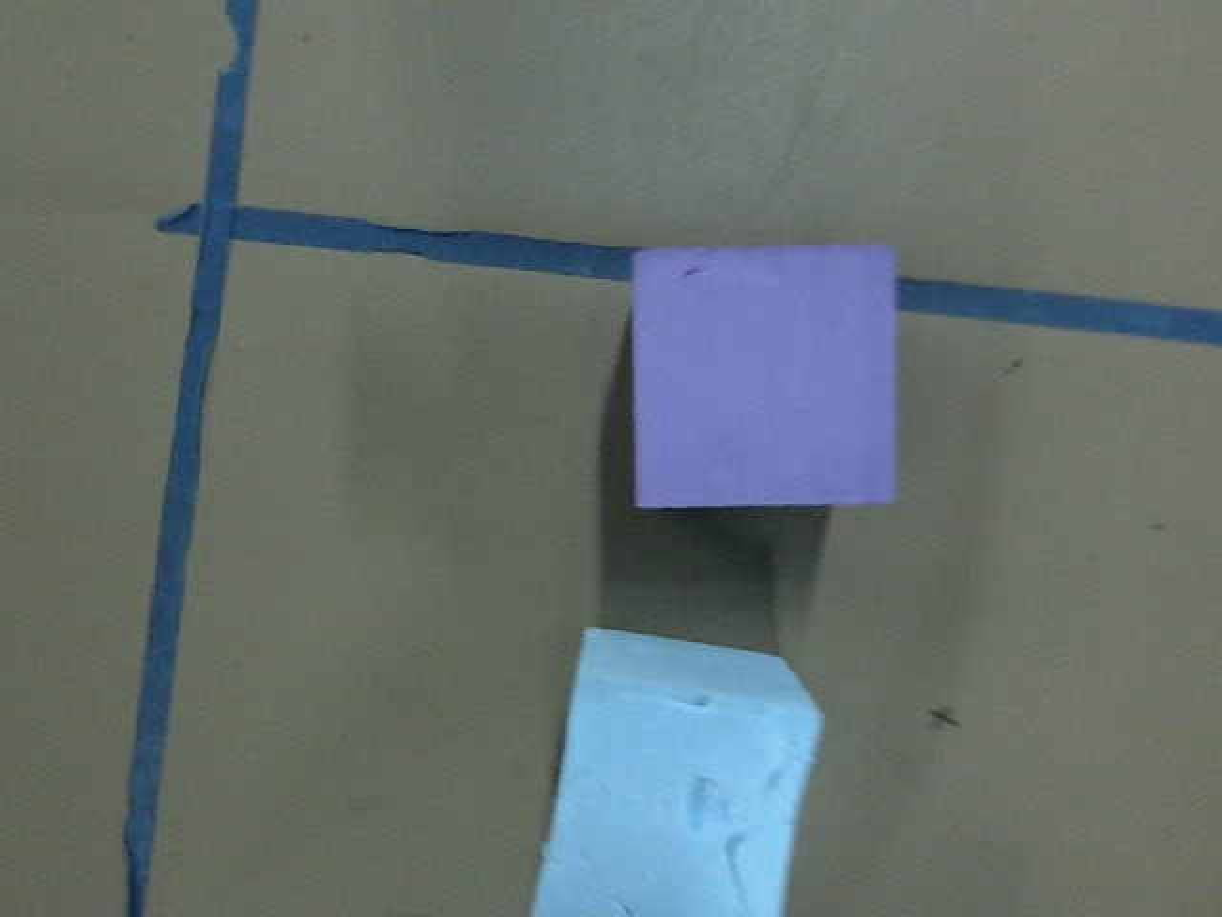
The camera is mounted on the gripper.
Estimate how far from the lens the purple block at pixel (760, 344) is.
20.3 centimetres

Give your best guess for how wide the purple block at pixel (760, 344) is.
6.0 centimetres

